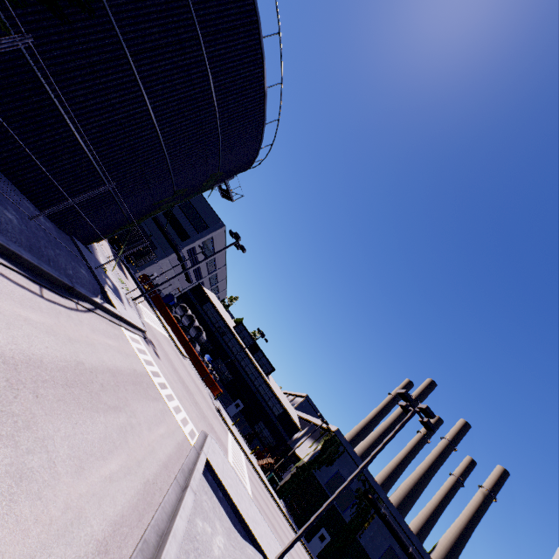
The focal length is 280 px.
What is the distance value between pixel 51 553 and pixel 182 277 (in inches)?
1958

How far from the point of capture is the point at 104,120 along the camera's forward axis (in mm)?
11344

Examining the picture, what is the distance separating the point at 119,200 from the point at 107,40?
6.63 m

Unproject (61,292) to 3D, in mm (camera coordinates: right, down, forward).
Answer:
(-6853, 398, 8789)

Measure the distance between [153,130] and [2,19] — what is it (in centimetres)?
513

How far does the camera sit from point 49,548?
3.36 meters

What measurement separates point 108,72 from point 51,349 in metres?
10.5

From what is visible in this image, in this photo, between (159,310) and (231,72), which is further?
(159,310)

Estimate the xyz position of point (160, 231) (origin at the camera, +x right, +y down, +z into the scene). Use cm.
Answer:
(-1806, -721, 4234)

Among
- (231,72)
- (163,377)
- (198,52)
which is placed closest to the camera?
(198,52)

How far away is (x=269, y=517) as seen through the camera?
794 inches

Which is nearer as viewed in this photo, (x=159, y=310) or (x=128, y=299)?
(x=128, y=299)

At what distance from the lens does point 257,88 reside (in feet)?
47.6

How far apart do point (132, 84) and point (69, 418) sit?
12.2 m

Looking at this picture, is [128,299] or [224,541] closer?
[224,541]

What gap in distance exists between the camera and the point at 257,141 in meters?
17.5

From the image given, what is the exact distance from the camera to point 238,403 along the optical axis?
153 ft

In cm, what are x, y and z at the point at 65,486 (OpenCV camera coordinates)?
(-321, 309, 419)

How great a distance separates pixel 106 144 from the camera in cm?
1194

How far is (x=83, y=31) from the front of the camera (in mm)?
9703

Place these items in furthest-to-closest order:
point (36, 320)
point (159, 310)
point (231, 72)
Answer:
point (159, 310) → point (231, 72) → point (36, 320)

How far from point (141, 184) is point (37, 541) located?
1448 centimetres

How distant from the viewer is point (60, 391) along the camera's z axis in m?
5.58
